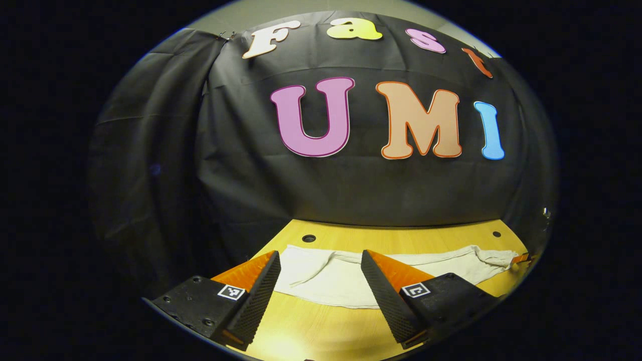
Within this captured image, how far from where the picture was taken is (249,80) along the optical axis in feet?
1.57

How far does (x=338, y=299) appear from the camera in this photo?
0.29 meters

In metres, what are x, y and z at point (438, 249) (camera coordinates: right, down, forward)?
(0.392, 0.254, 0.391)

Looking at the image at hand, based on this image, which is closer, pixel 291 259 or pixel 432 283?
pixel 432 283

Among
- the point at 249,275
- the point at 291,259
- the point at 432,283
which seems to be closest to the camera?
the point at 432,283

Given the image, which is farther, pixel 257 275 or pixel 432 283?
pixel 257 275

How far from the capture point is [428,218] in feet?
1.61

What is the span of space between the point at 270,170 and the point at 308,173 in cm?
15.5

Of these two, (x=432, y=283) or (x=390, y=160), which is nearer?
(x=432, y=283)

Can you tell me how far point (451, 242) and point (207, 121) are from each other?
1.17 meters

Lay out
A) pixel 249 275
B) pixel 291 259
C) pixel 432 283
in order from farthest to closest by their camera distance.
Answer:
pixel 291 259
pixel 249 275
pixel 432 283

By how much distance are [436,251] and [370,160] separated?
0.42 metres

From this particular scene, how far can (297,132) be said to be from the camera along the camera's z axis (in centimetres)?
50.7

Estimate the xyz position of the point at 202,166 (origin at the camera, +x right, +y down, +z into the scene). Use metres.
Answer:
(-0.576, -0.095, 0.612)

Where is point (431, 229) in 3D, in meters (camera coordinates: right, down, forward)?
(0.432, 0.207, 0.500)

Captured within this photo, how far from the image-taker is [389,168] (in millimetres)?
468

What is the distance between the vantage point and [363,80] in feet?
1.28

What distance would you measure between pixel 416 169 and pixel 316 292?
0.49 meters

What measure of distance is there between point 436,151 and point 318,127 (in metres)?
0.39

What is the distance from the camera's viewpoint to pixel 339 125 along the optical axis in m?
0.46

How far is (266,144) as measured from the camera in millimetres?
552

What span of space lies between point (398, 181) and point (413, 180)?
50 mm

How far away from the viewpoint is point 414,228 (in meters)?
0.54
